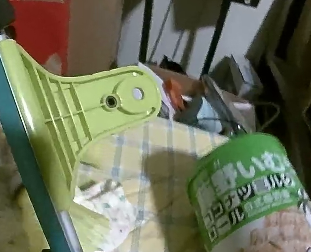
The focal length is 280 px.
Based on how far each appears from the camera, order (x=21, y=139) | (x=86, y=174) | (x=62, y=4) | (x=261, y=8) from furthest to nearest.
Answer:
(x=261, y=8)
(x=62, y=4)
(x=86, y=174)
(x=21, y=139)

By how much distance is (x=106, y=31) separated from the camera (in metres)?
0.64

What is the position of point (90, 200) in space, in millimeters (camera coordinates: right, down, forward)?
(-51, 59, 213)

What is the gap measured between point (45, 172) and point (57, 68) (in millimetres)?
554

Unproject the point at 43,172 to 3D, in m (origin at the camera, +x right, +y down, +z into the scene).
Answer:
(-0.038, 0.015, 0.090)

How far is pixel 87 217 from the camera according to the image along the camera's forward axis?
16.7 cm

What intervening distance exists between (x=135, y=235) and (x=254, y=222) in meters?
0.11

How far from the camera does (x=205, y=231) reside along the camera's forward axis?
0.639ft

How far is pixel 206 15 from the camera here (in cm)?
98.0

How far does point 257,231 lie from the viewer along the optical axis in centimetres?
16.0

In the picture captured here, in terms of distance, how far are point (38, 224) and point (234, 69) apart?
91.7 centimetres

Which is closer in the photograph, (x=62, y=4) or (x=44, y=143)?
(x=44, y=143)

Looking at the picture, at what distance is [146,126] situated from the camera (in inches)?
13.52

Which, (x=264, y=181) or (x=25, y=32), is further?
(x=25, y=32)

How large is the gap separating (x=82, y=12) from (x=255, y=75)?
58.8 cm

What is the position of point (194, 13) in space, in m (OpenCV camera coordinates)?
(0.164, -0.412, 0.979)

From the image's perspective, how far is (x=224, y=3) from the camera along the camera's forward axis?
824mm

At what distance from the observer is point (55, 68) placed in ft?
1.95

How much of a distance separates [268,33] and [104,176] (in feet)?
3.13

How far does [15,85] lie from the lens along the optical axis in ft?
0.29

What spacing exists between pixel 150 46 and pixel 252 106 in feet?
1.57

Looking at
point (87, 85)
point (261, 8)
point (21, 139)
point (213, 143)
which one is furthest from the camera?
point (261, 8)
